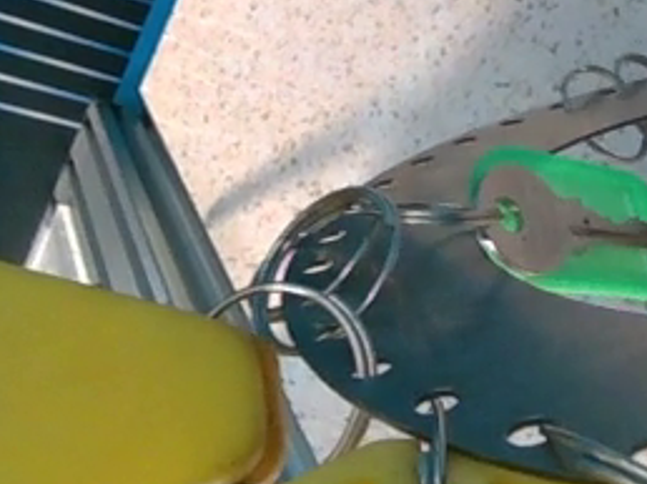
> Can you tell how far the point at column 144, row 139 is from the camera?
around 56.5 cm
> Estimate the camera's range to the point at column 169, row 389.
around 10.0 cm
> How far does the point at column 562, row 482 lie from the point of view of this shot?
around 8.3 cm
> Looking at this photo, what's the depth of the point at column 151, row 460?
around 9.7 cm
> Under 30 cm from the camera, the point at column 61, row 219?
nope
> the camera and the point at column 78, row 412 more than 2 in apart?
yep
